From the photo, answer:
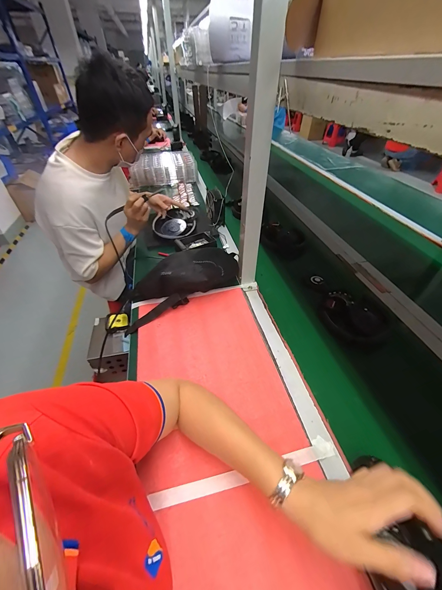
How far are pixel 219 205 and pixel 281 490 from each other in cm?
82.4

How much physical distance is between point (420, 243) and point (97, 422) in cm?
117.5

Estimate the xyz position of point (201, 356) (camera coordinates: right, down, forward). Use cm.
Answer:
(-4.2, 13.0, 51.5)

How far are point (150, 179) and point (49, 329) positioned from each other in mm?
1506

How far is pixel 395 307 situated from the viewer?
0.628 m

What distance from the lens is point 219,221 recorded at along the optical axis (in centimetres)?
93.3

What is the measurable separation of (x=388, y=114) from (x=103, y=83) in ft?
2.443

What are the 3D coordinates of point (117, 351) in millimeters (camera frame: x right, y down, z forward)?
(-308, 169, 730)

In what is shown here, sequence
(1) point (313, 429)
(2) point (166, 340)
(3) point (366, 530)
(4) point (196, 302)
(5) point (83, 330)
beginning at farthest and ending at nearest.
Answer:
(5) point (83, 330) > (4) point (196, 302) > (2) point (166, 340) > (1) point (313, 429) > (3) point (366, 530)

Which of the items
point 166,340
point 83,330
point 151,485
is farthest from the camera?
point 83,330

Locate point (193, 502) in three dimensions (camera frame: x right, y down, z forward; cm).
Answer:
(-3.8, 29.0, 34.1)

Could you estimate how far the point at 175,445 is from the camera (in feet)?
1.278

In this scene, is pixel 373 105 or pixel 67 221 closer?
pixel 373 105

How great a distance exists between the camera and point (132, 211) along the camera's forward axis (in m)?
0.758

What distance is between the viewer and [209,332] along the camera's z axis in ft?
1.836

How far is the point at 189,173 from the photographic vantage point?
1.296 meters

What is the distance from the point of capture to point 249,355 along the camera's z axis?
0.512 metres

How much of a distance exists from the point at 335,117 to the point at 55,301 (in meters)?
2.506

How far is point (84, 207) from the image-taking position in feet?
2.370

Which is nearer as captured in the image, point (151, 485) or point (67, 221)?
point (151, 485)

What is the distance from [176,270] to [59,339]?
6.210ft

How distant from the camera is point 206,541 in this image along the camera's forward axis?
313 mm

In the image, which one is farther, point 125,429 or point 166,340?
point 166,340
